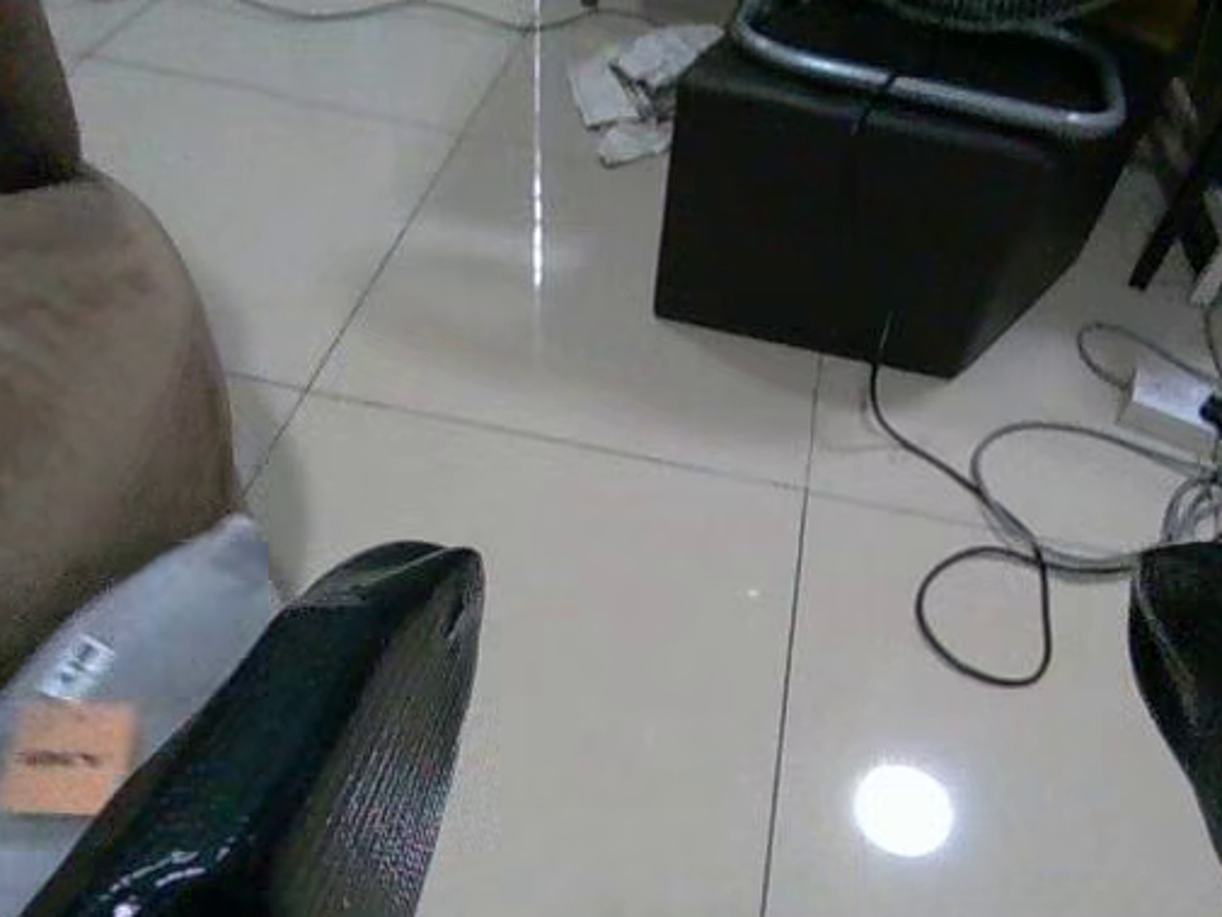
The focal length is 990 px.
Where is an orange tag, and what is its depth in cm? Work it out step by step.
Pixel: (68, 758)
Opposite edges: (66, 702), (66, 814)
Size in pixels = 814 - 702 = 112 px
True size ≈ 4.7 cm
Distance = focal length × true size / size in pixels = 990 × 4.7 / 112 = 41.5 cm
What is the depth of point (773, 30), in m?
0.96
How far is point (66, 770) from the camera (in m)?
0.42
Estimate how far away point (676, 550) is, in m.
0.95
